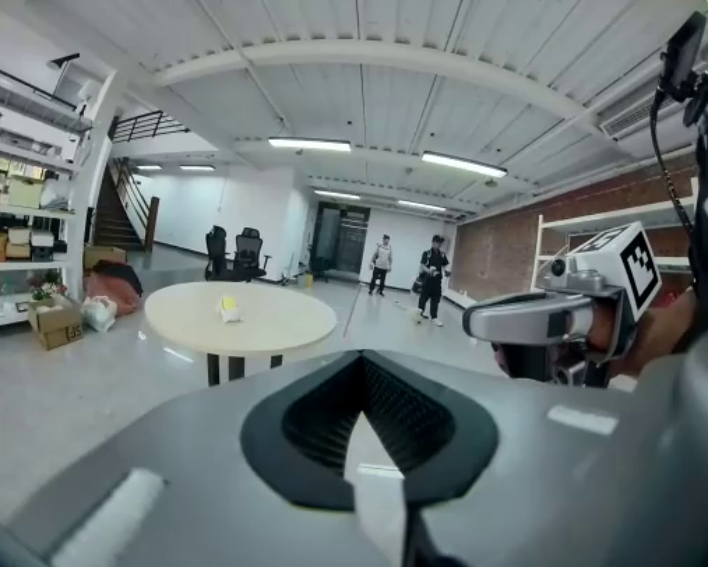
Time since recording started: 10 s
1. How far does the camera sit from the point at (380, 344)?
It's 2.6 metres away.
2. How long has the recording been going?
10 s
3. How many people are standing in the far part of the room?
Two people
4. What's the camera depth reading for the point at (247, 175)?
I'd estimate 4.1 metres.
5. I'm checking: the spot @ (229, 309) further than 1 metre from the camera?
No
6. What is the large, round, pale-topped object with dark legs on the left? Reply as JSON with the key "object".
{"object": "table"}
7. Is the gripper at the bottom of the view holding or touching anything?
No, the gripper doesn't appear to be holding or touching anything.
